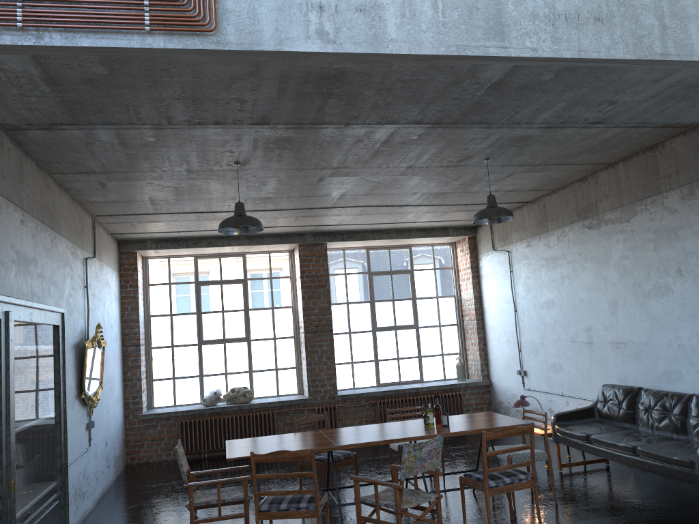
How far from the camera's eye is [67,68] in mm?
3135

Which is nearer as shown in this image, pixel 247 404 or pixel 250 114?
pixel 250 114

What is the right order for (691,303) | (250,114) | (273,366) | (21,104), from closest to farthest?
1. (21,104)
2. (250,114)
3. (691,303)
4. (273,366)

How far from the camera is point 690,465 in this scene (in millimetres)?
5474

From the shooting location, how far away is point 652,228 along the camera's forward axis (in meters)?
7.24

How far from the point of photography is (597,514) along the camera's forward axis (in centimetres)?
595

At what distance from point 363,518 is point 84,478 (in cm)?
390

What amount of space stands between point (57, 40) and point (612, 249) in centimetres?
711

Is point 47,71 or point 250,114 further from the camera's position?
point 250,114

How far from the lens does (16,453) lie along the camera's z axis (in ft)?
11.1

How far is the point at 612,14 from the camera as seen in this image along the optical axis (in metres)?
3.57

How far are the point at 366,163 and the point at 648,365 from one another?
13.9 feet

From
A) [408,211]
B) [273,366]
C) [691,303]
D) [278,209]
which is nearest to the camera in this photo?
[691,303]

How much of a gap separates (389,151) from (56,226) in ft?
12.3

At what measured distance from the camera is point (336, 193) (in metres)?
8.43

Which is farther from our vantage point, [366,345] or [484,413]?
[366,345]

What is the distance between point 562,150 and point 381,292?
6.01 m

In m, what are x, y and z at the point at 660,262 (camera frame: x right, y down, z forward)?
(3.67, 0.00, 7.15)

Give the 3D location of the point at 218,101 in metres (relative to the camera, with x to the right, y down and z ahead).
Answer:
(-0.80, -0.99, 3.71)

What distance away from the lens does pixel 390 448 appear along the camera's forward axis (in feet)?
25.6

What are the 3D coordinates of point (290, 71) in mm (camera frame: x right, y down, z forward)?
(-329, -1062, 3368)

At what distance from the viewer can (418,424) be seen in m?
6.68

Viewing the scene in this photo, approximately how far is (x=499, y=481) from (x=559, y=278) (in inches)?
179
